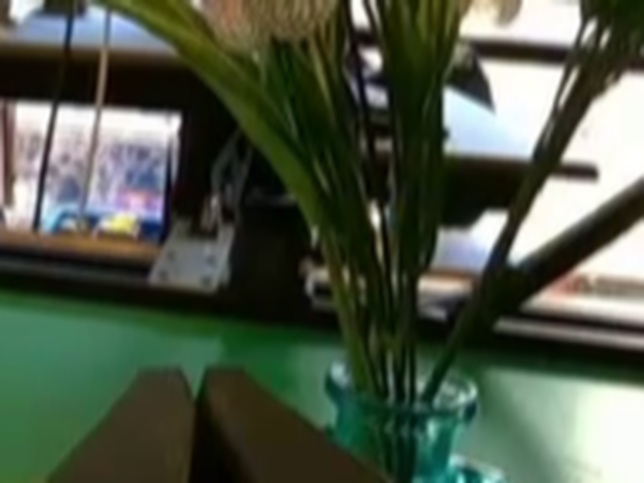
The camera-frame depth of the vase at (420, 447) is 336 mm.
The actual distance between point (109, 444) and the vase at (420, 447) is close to 260 mm.
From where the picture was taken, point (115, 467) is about 79 mm away.
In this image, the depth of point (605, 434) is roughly 674 mm.
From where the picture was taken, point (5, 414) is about 569 mm away.
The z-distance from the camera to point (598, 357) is 785 mm.
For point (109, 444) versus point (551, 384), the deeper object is point (551, 384).
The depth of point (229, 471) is 86 mm.
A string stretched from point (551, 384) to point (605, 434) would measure 72 mm.
